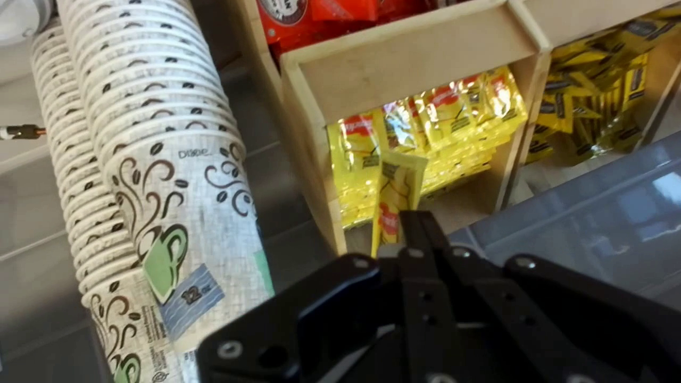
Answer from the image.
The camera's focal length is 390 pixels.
Find the true width of the yellow packet at (x=556, y=108). Report lengths in centimeters. Around 2.5 centimetres
